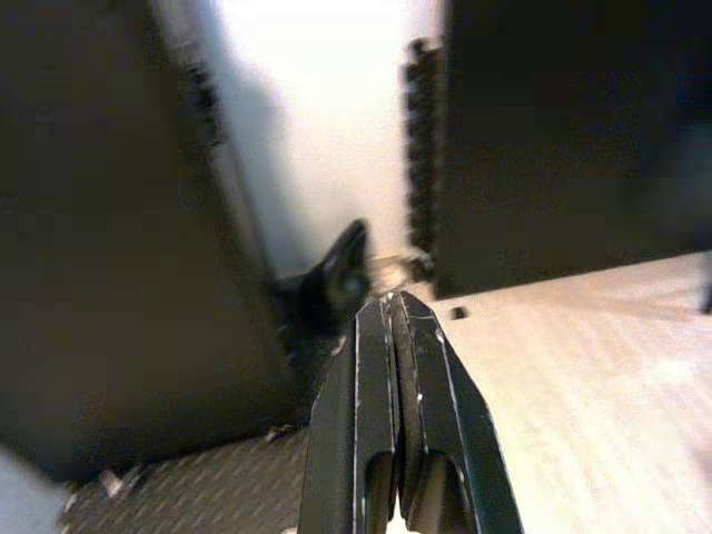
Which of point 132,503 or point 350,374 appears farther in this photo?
point 132,503

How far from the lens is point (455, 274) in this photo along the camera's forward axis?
1009mm

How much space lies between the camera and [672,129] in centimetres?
83.7

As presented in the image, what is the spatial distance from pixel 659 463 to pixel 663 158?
0.560 meters

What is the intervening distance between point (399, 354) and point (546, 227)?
949mm

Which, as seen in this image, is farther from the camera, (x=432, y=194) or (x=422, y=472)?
(x=432, y=194)

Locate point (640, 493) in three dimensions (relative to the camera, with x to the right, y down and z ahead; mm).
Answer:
(468, 375, 747)

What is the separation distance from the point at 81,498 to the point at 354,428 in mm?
948

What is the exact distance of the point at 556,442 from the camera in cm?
81.1

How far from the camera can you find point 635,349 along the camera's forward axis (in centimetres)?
91.7

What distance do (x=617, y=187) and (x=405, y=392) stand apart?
3.215ft

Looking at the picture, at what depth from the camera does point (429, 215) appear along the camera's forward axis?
3.135 ft

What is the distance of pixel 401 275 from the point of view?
1096mm

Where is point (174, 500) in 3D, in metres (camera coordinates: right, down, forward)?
(-0.317, 0.401, 0.777)

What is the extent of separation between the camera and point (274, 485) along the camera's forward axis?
784 millimetres

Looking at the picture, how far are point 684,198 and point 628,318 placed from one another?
27.6cm

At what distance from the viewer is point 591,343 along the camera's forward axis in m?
0.931

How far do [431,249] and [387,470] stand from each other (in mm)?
937

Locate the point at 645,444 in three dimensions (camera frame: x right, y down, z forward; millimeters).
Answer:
(513, 316, 802)

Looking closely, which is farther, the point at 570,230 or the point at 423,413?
the point at 570,230

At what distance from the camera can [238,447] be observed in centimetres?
83.6
